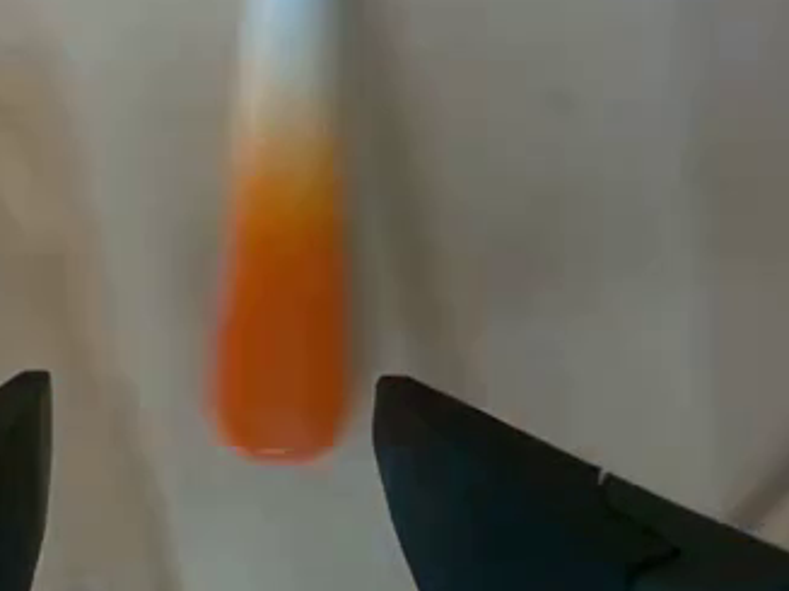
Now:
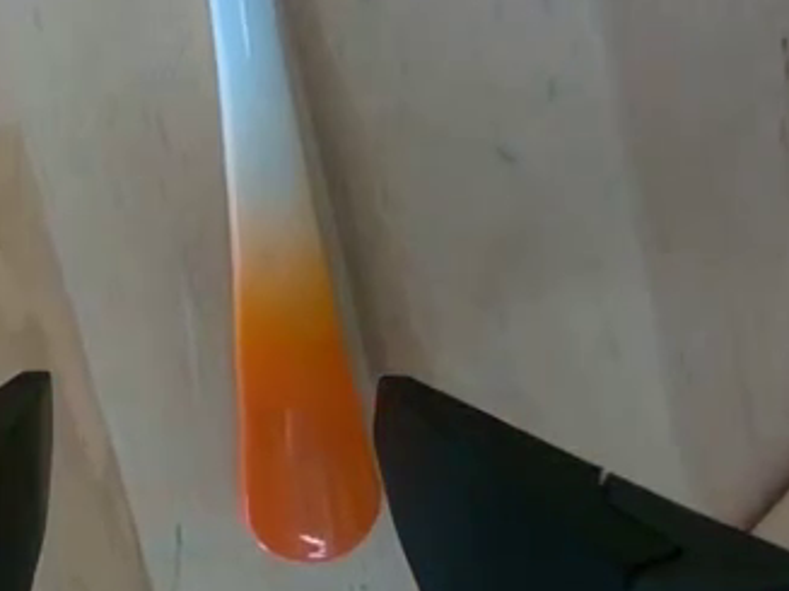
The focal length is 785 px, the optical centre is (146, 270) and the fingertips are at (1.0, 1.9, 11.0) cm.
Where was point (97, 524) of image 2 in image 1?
[109, 455]
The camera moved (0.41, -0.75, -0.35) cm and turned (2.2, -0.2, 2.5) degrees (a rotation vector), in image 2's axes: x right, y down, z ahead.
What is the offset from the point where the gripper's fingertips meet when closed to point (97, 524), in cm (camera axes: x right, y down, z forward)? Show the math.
Same point in image 1: (109, 455)
Lens distortion: small
Corrected for the turn = (109, 455) rotated by (-2.2, 0.2, -2.5) degrees = (120, 488)
Shift in y = 488 − 524 = -36 px
Pixels from centre = 488 − 270 = 218 px
Depth = (focal length × move down − pixels from centre × move ahead) ÷ shift = (785 × (-0.75) − 218 × (-0.35)) ÷ (-36) = (-588.75 − (-76.3)) ÷ (-36) = -512.45 ÷ (-36) = 14.2 cm
Right of the camera = (x − centre x) × depth ÷ focal length = (97 − 146) × 14.2 ÷ 785 = -0.9 cm
Down from the camera = (y − centre y) × depth ÷ focal length = (524 − 270) × 14.2 ÷ 785 = 4.6 cm
From the fingertips = (right, down, depth) − fingertips = (-0.9, 4.6, 14.2) − (1.0, 1.9, 11.0) = (-1.9, 2.7, 3.2) cm
Between the fingers? no
